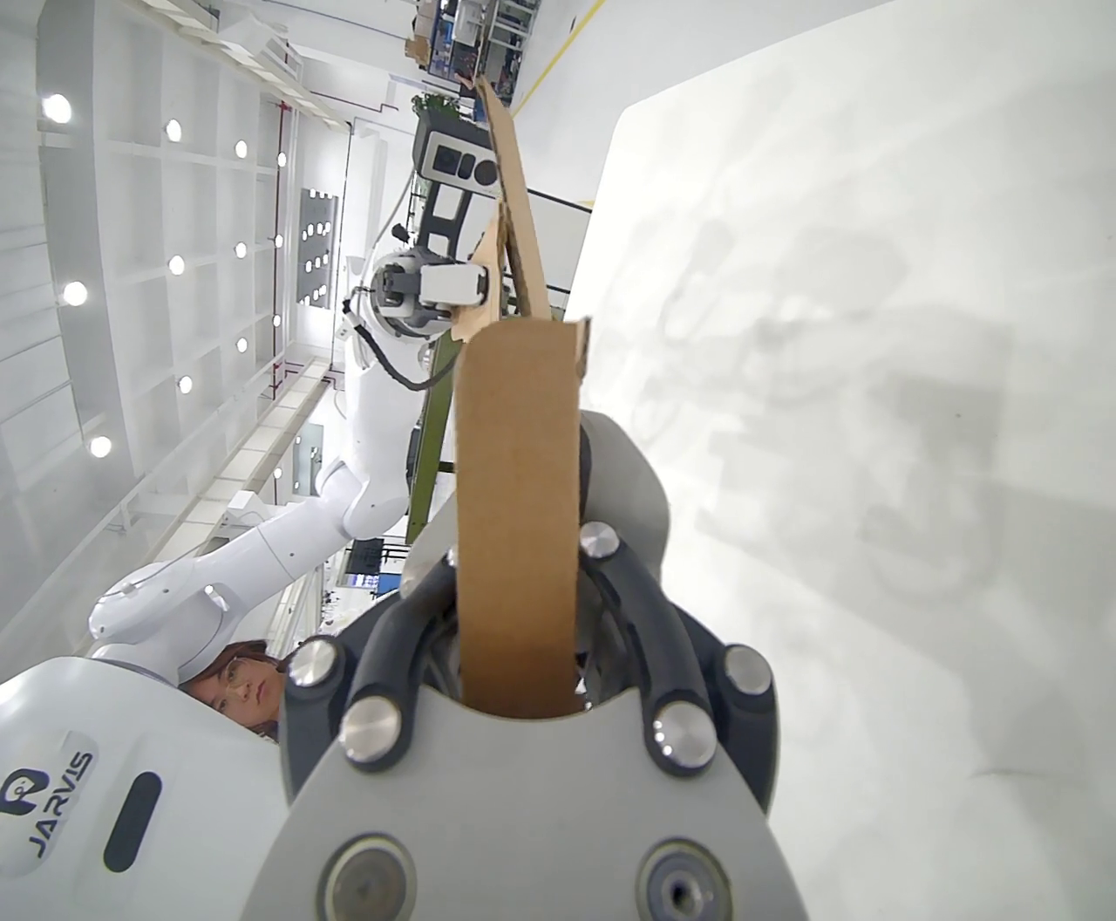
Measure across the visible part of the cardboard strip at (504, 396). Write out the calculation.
Physical size: about 2.3 cm
Opposite edges: (454, 396), (578, 398)
Apparent size = sqrt((578 - 454)^2 + (398 - 396)^2) = 124 px
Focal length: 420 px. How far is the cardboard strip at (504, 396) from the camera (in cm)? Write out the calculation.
Distance from the camera = focal length * physical size / apparent size = 420 * 2.3 / 124 = 7.8 cm
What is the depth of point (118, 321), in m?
3.97
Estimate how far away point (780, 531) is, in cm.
24.8
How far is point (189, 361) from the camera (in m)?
5.00
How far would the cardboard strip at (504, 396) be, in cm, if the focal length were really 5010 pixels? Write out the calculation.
Distance from the camera = focal length * physical size / apparent size = 5010 * 2.3 / 124 = 92.9 cm
